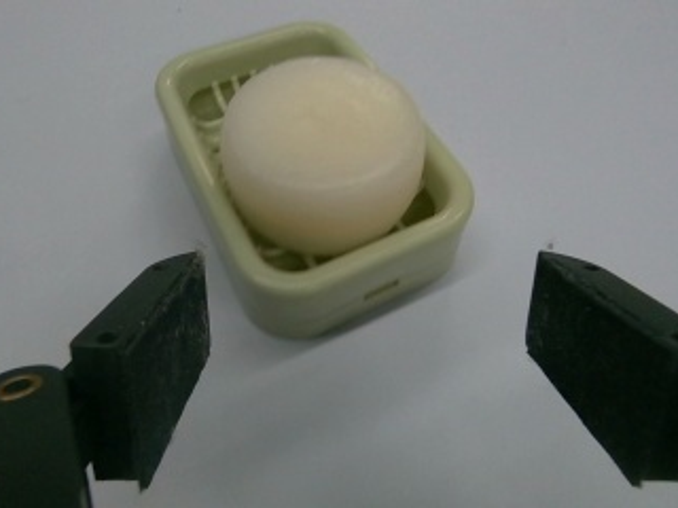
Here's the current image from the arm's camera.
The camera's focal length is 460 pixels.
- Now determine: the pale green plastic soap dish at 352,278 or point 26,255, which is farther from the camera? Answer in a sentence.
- Comparing the pale green plastic soap dish at 352,278 with point 26,255, the object at greater depth is point 26,255.
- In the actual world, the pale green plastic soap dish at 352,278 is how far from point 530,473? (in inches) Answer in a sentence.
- From the pale green plastic soap dish at 352,278 to point 530,473 it is 3.2 inches.
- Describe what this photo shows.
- A round, cream-coloured bar of soap sits in a pale green plastic dish with a slotted base. The dish rests on a plain, light-coloured surface. Two black gripper fingers reach in from the left and right edges.
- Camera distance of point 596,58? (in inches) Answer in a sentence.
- The z-distance from the camera to point 596,58 is 9.7 inches.
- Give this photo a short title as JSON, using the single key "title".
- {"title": "Cream soap in a pale green dish between gripper fingers"}
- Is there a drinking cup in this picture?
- No, there is no drinking cup in the picture.
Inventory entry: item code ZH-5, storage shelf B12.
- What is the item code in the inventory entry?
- The item code is ZH-5.
